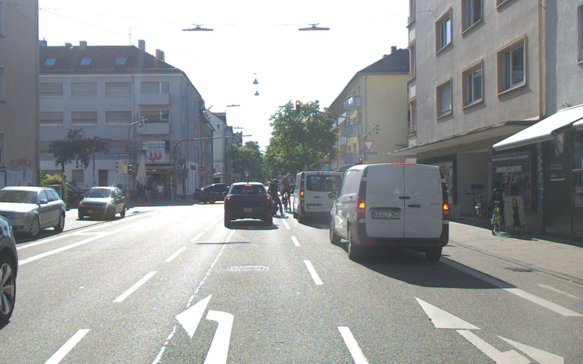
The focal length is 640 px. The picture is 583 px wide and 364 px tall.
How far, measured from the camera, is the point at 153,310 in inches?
302

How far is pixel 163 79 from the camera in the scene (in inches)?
2557

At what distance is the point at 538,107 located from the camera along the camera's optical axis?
18.5 metres

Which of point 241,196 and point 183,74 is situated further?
point 183,74

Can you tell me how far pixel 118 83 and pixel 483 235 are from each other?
53.2 meters

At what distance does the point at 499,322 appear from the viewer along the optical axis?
7148 millimetres

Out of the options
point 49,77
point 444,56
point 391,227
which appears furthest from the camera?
point 49,77

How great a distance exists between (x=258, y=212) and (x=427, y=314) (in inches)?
616

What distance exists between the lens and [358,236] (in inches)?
481

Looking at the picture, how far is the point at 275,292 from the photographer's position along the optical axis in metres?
8.84

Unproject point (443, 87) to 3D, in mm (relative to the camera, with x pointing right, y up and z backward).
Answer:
(6694, 3968, -28443)

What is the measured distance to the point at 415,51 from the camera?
3267cm

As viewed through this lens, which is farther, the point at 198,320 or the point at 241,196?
the point at 241,196

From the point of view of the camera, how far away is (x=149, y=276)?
34.6ft

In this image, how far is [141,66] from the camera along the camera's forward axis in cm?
6581

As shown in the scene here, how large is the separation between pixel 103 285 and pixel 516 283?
6.37 meters

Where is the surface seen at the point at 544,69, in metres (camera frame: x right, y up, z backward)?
(7.02, 2.99, -18.06)

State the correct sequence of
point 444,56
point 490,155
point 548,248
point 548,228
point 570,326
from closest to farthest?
point 570,326 → point 548,248 → point 548,228 → point 490,155 → point 444,56

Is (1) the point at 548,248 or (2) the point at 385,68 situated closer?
(1) the point at 548,248

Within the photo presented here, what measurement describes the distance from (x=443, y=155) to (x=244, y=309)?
21.9 metres

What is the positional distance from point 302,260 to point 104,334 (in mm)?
6299

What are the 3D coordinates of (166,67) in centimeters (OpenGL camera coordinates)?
(-1288, 1126, -6585)

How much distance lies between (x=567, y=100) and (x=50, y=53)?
205ft
